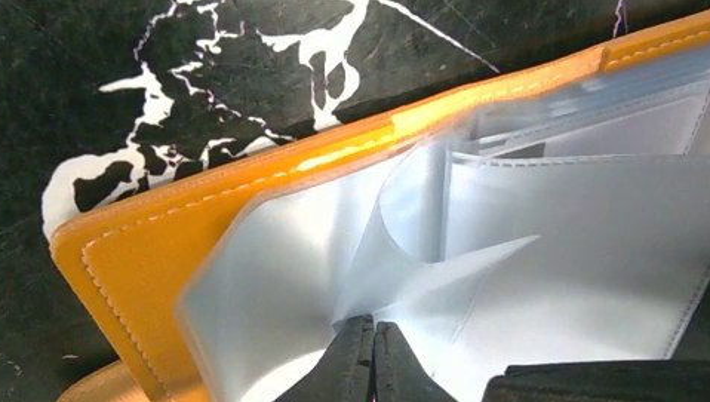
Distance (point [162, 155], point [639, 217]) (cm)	8.5
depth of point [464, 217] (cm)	12.5
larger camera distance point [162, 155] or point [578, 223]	point [578, 223]
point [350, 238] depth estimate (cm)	12.0
